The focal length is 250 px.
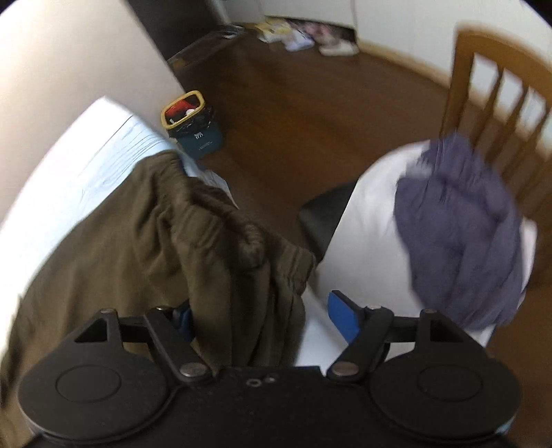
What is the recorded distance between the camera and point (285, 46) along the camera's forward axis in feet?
5.018

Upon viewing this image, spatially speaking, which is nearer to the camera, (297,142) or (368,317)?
(368,317)

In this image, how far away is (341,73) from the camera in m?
1.243

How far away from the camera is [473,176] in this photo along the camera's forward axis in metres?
0.271

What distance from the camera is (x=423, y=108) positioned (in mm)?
997

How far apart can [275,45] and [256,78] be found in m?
0.518

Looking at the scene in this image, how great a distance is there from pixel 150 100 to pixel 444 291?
1290 millimetres

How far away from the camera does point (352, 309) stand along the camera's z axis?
10.0 centimetres

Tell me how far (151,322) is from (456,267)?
0.333 meters

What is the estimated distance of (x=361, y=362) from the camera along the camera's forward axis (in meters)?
0.059

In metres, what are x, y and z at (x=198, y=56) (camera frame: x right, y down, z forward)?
(-0.668, -1.681, 1.885)

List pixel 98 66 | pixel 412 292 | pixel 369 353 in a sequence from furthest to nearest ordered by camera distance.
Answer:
1. pixel 98 66
2. pixel 412 292
3. pixel 369 353

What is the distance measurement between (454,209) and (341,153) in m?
0.818

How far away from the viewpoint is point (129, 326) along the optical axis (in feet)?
0.265

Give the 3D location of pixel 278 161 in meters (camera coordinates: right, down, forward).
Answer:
(0.034, -0.334, 1.102)

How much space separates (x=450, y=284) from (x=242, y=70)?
71.99 inches

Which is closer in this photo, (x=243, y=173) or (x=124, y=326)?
(x=124, y=326)

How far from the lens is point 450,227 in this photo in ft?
0.897

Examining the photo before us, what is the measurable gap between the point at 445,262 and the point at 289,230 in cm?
71.1

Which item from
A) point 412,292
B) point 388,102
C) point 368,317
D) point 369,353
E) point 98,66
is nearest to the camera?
point 369,353

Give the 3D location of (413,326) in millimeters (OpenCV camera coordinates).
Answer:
(52, 33, 80)

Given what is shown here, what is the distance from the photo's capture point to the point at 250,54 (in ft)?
5.333
